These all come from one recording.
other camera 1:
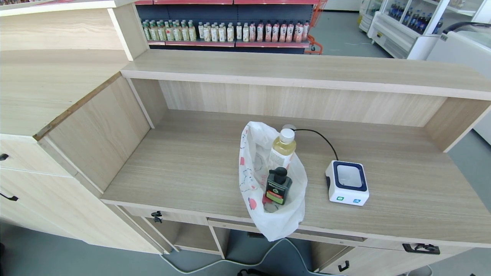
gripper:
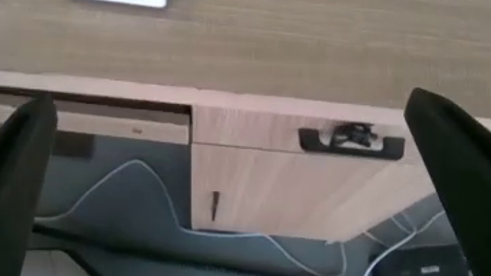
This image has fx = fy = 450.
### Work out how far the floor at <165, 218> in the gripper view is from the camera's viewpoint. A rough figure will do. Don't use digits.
Nine hundred eighty-eight millimetres

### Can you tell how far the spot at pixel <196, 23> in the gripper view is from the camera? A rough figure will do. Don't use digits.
Three hundred eighty-five millimetres

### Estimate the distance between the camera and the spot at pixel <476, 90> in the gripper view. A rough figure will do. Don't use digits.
Four hundred two millimetres

